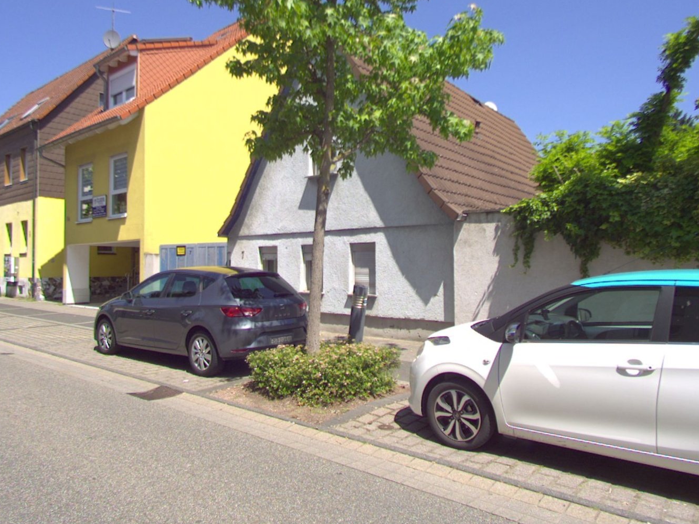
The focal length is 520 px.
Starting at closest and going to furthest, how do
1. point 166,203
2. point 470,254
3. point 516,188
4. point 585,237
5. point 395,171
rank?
point 585,237
point 470,254
point 395,171
point 516,188
point 166,203

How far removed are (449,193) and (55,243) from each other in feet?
57.6

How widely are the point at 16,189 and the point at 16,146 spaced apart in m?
1.85

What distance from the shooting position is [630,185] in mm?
7342

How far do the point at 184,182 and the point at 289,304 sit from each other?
10.1 metres

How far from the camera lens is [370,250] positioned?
10.6 m

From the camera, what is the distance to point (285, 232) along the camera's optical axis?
11.9 metres

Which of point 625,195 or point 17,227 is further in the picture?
point 17,227

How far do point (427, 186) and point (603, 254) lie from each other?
2944 mm

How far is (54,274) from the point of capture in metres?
20.5

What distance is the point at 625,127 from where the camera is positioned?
26.6 ft

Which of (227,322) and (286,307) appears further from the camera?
(286,307)

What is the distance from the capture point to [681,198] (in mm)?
6999

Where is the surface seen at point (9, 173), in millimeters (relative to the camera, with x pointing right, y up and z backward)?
(-15150, 3846, -22250)

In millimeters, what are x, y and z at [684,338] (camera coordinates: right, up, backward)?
(2163, -477, -3581)

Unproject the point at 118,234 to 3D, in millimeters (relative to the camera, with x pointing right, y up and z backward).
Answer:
(-7242, 846, -15899)

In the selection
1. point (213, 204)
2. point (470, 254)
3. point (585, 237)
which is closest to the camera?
point (585, 237)

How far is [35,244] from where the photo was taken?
65.4 feet

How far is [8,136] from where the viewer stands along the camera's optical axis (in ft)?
71.1

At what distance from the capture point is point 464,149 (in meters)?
12.3

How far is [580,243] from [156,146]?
12.2 meters

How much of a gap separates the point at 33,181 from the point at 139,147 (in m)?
7.93

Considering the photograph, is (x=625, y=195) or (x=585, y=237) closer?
(x=625, y=195)
